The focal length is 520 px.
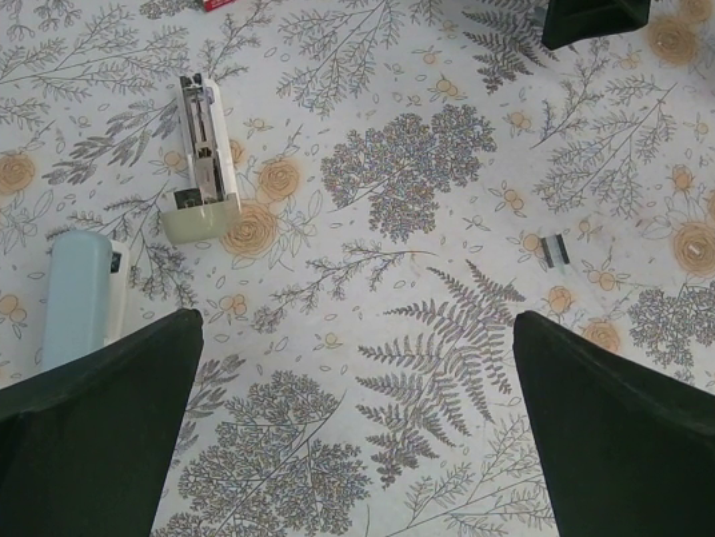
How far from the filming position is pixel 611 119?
388 mm

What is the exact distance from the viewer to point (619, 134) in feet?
1.27

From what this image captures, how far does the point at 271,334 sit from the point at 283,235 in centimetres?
6.6

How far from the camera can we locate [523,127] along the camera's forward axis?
0.38m

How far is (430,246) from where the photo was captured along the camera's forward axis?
35.9 centimetres

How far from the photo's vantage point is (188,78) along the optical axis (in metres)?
0.33

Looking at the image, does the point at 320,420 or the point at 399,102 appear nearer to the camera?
the point at 320,420

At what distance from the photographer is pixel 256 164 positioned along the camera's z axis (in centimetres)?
36.0

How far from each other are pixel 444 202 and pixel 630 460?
0.957ft

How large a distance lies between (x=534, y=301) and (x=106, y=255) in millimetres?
280

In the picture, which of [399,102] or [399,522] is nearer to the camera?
[399,522]

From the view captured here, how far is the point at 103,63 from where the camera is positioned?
36.4 centimetres

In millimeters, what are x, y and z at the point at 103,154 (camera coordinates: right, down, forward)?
(-173, -78, 352)

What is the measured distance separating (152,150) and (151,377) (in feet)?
0.91

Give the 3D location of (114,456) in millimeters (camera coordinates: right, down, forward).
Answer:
(-47, 36, 101)

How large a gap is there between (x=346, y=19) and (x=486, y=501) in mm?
352

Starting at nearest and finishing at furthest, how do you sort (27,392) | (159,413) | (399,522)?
(27,392), (159,413), (399,522)

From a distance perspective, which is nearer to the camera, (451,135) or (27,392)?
(27,392)

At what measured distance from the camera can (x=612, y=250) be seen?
36.9 cm

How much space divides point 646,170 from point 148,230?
36.2 cm

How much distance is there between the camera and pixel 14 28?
363 mm

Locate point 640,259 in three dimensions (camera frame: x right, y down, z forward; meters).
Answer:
(0.206, -0.006, 0.370)

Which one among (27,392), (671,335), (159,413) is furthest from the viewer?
(671,335)
